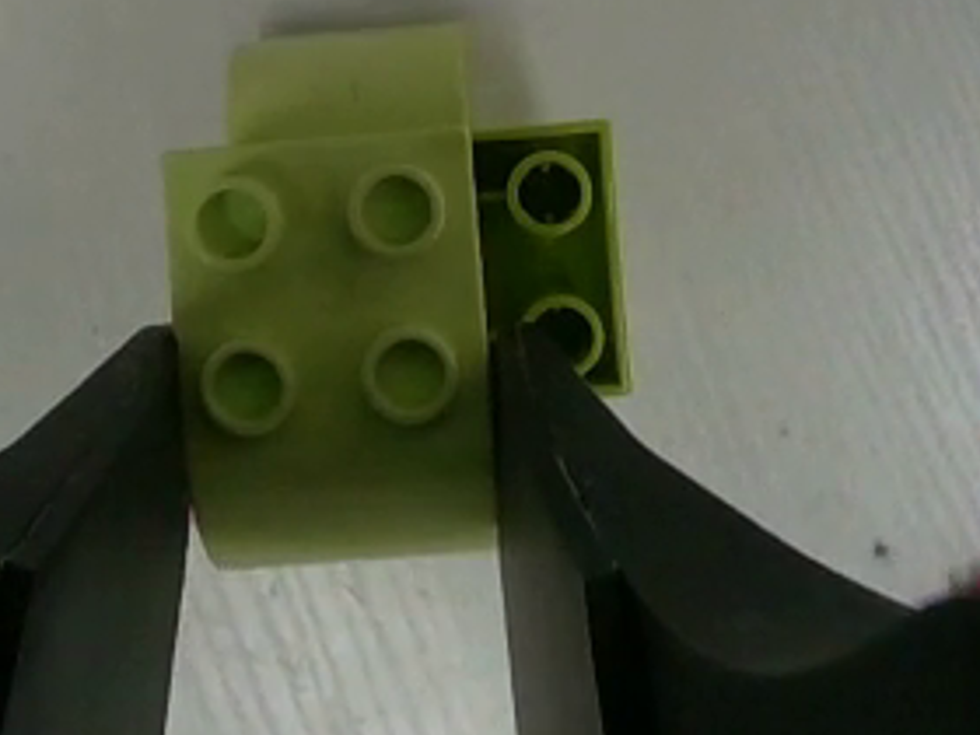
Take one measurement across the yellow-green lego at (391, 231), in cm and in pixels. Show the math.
Actual span ≈ 5.8 cm
Opposite edges: (376, 32), (416, 556)
Span in the image = √((416 - 376)² + (556 - 32)²) = 526 px
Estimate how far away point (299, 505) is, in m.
0.14
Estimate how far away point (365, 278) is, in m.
0.14
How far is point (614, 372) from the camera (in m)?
0.16
